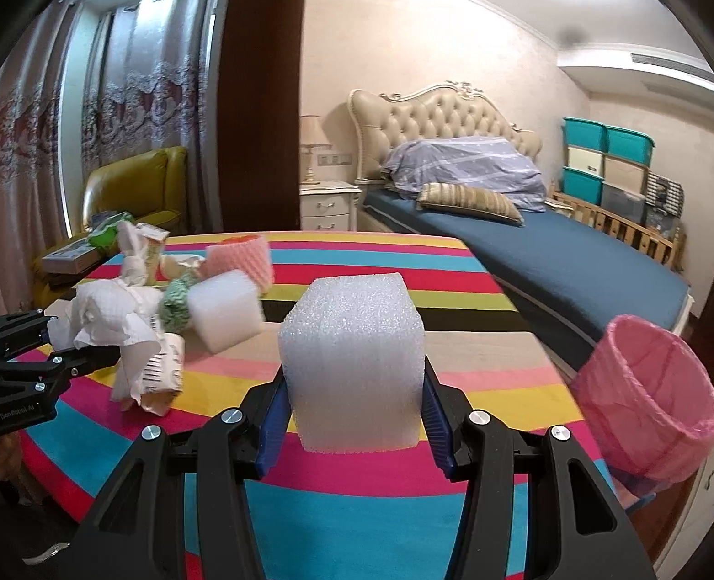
hey which is further back, the nightstand seen at (x=329, y=205) or the white foam block seen at (x=352, y=358) Answer: The nightstand.
hey which is further back, the surface at (x=517, y=278) or the pink foam sleeve seen at (x=242, y=260) Answer: The surface at (x=517, y=278).
hey which is further back, the yellow chair seen at (x=130, y=184) or the bed seen at (x=537, y=248) Answer: The yellow chair.
hey which is further back, the surface at (x=500, y=159) or the surface at (x=555, y=416) Answer: The surface at (x=500, y=159).
